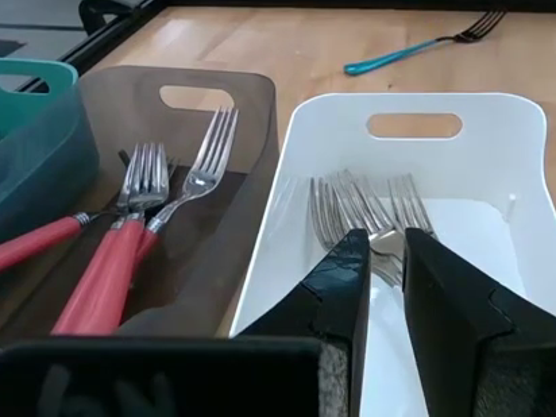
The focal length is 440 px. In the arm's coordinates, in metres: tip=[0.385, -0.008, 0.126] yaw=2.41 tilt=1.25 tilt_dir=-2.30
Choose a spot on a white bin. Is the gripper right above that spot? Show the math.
White bin: at (526, 220)
Spot straight below the gripper: below the picture
Gap right in the picture ~ 0.094 m
Gap up in the picture ~ 0.110 m
Picture right, in the arm's axes = (cos(yaw), sin(yaw)) = (cos(2.41), sin(2.41)) = (-0.744, 0.668)
Picture up, in the arm's axes = (-sin(yaw), cos(yaw)) = (-0.668, -0.744)
Move = gap right * picture right + gap up * picture up = 0.094 * (-0.744, 0.668) + 0.110 * (-0.668, -0.744) = (-0.143, -0.019) m
Goal = tip + move = (0.385, -0.008) + (-0.143, -0.019) = (0.242, -0.027) m
Length of the move = sqrt((-0.143)**2 + (-0.019)**2) = 0.144 m
Lined up (within 0.02 m)? 0.144 >= 0.02, so no
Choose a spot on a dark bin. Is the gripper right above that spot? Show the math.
Dark bin: at (250, 99)
Spot straight below the gripper: below the picture
Gap right in the picture ~ -0.071 m
Gap up in the picture ~ 0.184 m
Picture right, in the arm's axes = (cos(yaw), sin(yaw)) = (cos(2.41), sin(2.41)) = (-0.744, 0.668)
Picture up, in the arm's axes = (-sin(yaw), cos(yaw)) = (-0.668, -0.744)
Move = gap right * picture right + gap up * picture up = -0.071 * (-0.744, 0.668) + 0.184 * (-0.668, -0.744) = (-0.070, -0.184) m
Goal = tip + move = (0.385, -0.008) + (-0.070, -0.184) = (0.315, -0.192) m
Length of the move = sqrt((-0.070)**2 + (-0.184)**2) = 0.197 m
Lined up (within 0.02 m)? 0.197 >= 0.02, so no
